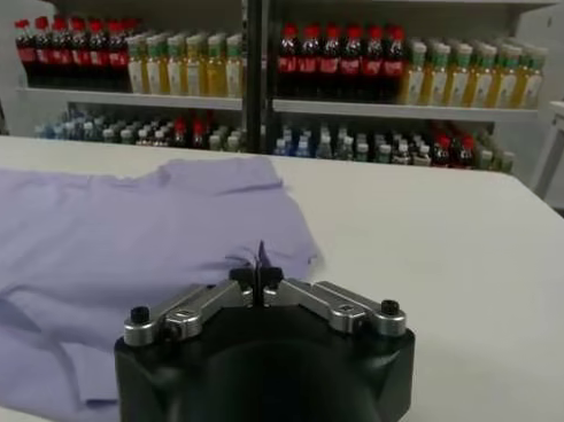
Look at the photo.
Operator: What is the depth value of the spot at pixel (551, 118)?
Options: 2.46 meters | 0.32 meters | 1.24 meters | 0.63 meters
Robot: 1.24 meters
Operator: If I drew a straight line from the spot at pixel (517, 60) to the spot at pixel (68, 68), how long would it be?
Options: 3.34 meters | 1.54 meters
Robot: 1.54 meters
Operator: Is the spot at pixel (373, 291) further back in the scene than the spot at pixel (68, 68)?
Options: No | Yes
Robot: No
Operator: What's the camera depth reading for the spot at pixel (309, 18)?
Options: 1.49 meters | 0.88 meters | 2.54 meters | 0.51 meters
Robot: 1.49 meters
Operator: From this vantage point, how far off is the spot at pixel (46, 24)?
Options: 0.74 meters | 1.37 meters
Robot: 1.37 meters
Operator: Give the depth of the spot at pixel (538, 23) relative to the camera.
Options: 0.74 meters | 0.41 meters | 1.33 meters
Robot: 1.33 meters
Operator: Measure the spot at pixel (309, 18) to the spot at pixel (551, 118), straight line.
Options: 0.42 meters | 0.91 meters | 0.19 meters
Robot: 0.91 meters
Operator: I want to know how far the spot at pixel (46, 24) is from the spot at pixel (373, 291).
Options: 0.87 meters | 1.60 meters
Robot: 1.60 meters
